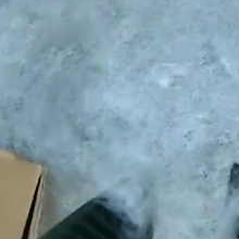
(1) Quick one: depth of the spot at pixel (x=16, y=143)?
Solution: 15.8 cm
(2) Quick one: depth of the spot at pixel (x=157, y=129)?
Solution: 15.1 cm
(3) Quick one: depth of the spot at pixel (x=28, y=76)?
Solution: 14.4 cm
(4) Quick one: depth of the spot at pixel (x=161, y=177)?
Solution: 16.2 cm
